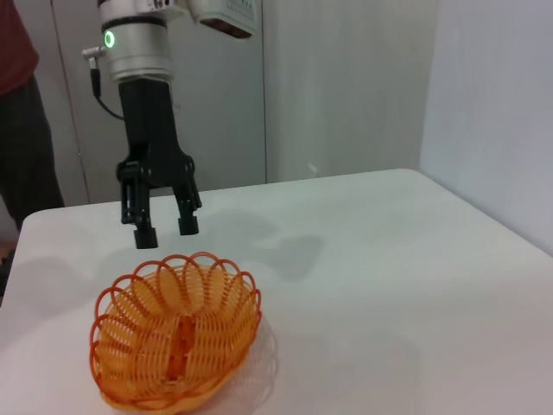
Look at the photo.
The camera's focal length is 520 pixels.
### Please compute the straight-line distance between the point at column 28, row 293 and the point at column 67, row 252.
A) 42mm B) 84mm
B

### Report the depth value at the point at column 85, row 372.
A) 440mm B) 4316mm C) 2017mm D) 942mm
A

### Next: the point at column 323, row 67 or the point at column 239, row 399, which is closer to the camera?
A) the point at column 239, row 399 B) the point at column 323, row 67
A

